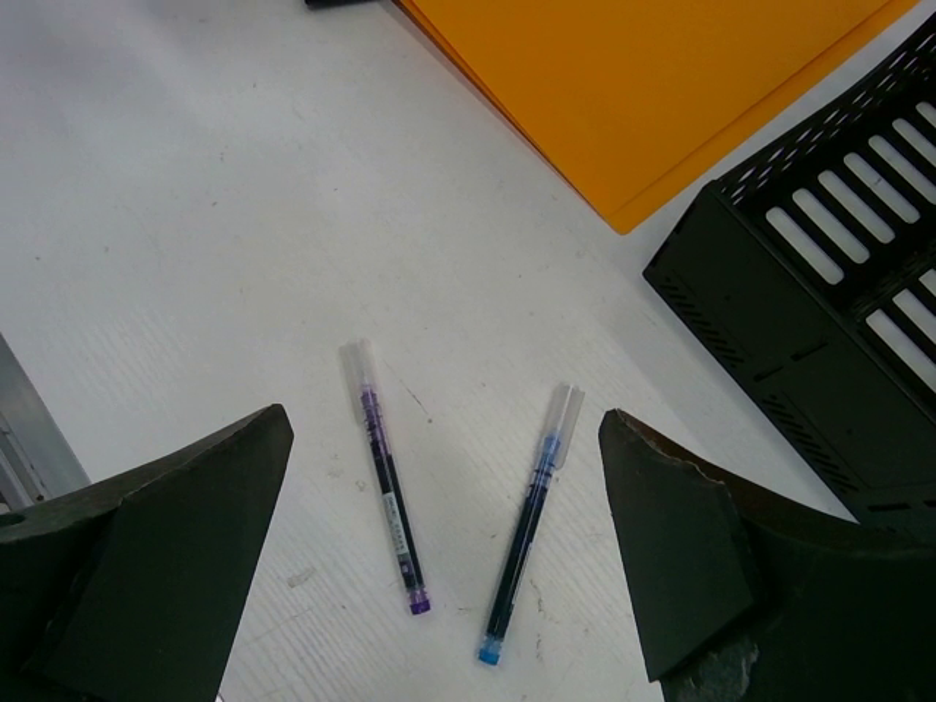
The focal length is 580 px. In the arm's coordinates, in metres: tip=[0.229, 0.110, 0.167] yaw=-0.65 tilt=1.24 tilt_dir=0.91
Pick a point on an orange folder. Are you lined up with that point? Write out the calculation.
Orange folder: at (632, 94)
Spot straight below the gripper: (441, 495)
Gap right in the picture ~ 0.117 m
Gap up in the picture ~ 0.254 m
Picture right, in the arm's axes = (cos(yaw), sin(yaw)) = (cos(-0.65), sin(-0.65)) = (0.796, -0.605)
Picture up, in the arm's axes = (-sin(yaw), cos(yaw)) = (0.605, 0.796)
Move = gap right * picture right + gap up * picture up = 0.117 * (0.796, -0.605) + 0.254 * (0.605, 0.796) = (0.247, 0.131) m
New position = tip + move = (0.229, 0.110) + (0.247, 0.131) = (0.476, 0.241) m
Length of the move = sqrt(0.247**2 + 0.131**2) = 0.280 m
Lined up (within 0.02 m)? 0.280 >= 0.02, so no
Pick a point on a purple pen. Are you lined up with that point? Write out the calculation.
Purple pen: at (359, 359)
Spot straight below the gripper: (441, 495)
Gap right in the picture ~ -0.047 m
Gap up in the picture ~ 0.071 m
Picture right, in the arm's axes = (cos(yaw), sin(yaw)) = (cos(-0.65), sin(-0.65)) = (0.796, -0.605)
Picture up, in the arm's axes = (-sin(yaw), cos(yaw)) = (0.605, 0.796)
Move = gap right * picture right + gap up * picture up = -0.047 * (0.796, -0.605) + 0.071 * (0.605, 0.796) = (0.006, 0.085) m
New position = tip + move = (0.229, 0.110) + (0.006, 0.085) = (0.235, 0.195) m
Length of the move = sqrt(0.006**2 + 0.085**2) = 0.085 m
Lined up (within 0.02 m)? 0.085 >= 0.02, so no
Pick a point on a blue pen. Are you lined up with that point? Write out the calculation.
Blue pen: at (566, 398)
Spot straight below the gripper: (441, 495)
Gap right in the picture ~ 0.066 m
Gap up in the picture ~ 0.052 m
Picture right, in the arm's axes = (cos(yaw), sin(yaw)) = (cos(-0.65), sin(-0.65)) = (0.796, -0.605)
Picture up, in the arm's axes = (-sin(yaw), cos(yaw)) = (0.605, 0.796)
Move = gap right * picture right + gap up * picture up = 0.066 * (0.796, -0.605) + 0.052 * (0.605, 0.796) = (0.084, 0.001) m
New position = tip + move = (0.229, 0.110) + (0.084, 0.001) = (0.313, 0.111) m
Length of the move = sqrt(0.084**2 + 0.001**2) = 0.084 m
Lined up (within 0.02 m)? 0.084 >= 0.02, so no
